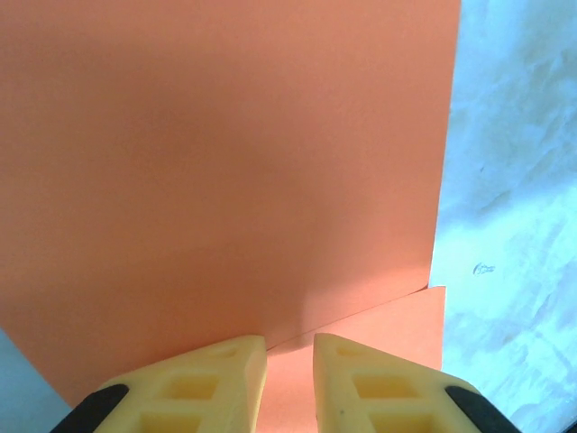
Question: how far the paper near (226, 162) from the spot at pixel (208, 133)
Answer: 0.007 m

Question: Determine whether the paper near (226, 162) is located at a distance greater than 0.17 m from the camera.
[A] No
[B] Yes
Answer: [A]

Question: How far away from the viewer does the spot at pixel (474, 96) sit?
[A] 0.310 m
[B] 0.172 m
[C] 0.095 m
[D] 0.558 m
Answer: [C]

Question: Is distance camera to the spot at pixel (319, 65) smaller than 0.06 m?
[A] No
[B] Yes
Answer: [A]

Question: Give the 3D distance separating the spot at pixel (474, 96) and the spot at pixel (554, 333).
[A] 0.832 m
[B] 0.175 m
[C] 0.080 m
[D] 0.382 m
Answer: [B]

